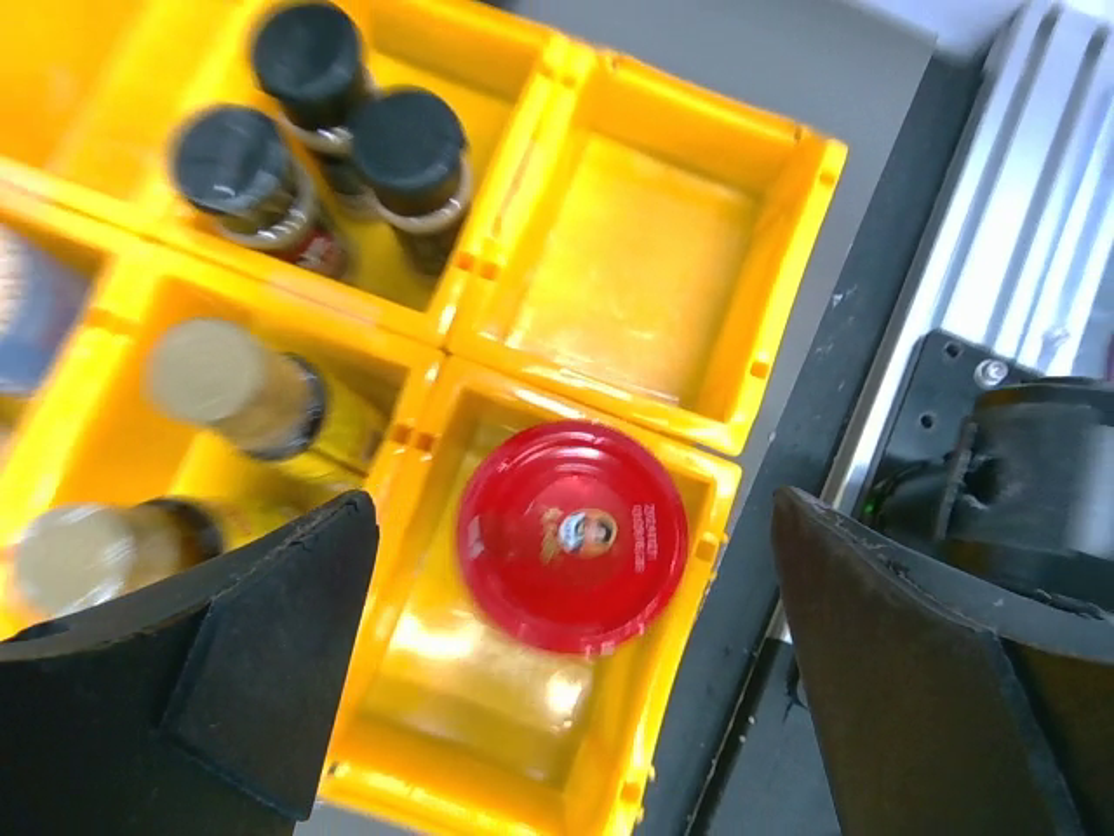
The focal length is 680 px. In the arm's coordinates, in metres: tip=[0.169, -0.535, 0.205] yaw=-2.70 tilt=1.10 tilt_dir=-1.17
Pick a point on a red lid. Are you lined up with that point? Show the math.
Red lid: pixel (570, 523)
Spot straight below the gripper: (561, 521)
Gap right in the image ≈ 0.002 m
Gap up in the image ≈ 0.000 m
Image right, in the arm's axes = (cos(yaw), sin(yaw)) = (cos(-2.70), sin(-2.70)) = (-0.904, -0.427)
Image up, in the arm's axes = (-sin(yaw), cos(yaw)) = (0.427, -0.904)
Move = gap right × image right + gap up × image up = 0.002 × (-0.904, -0.427) + 0.000 × (0.427, -0.904) = (-0.002, -0.001) m
Goal = tip + move = (0.169, -0.535) + (-0.002, -0.001) = (0.167, -0.536) m
Length of the move = √((-0.002)² + (-0.001)²) = 0.002 m
Lined up (within 0.02 m)? 0.002 < 0.02, so yes
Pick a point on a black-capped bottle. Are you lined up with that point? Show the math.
Black-capped bottle: pixel (237, 173)
Spot straight below the gripper: (561, 521)
Gap right in the image ≈ -0.109 m
Gap up in the image ≈ 0.118 m
Image right, in the arm's axes = (cos(yaw), sin(yaw)) = (cos(-2.70), sin(-2.70)) = (-0.904, -0.427)
Image up, in the arm's axes = (-sin(yaw), cos(yaw)) = (0.427, -0.904)
Move = gap right × image right + gap up × image up = -0.109 × (-0.904, -0.427) + 0.118 × (0.427, -0.904) = (0.149, -0.060) m
Goal = tip + move = (0.169, -0.535) + (0.149, -0.060) = (0.318, -0.595) m
Length of the move = √(0.149² + (-0.060)²) = 0.161 m
Lined up (within 0.02 m)? 0.161 ≥ 0.02, so no
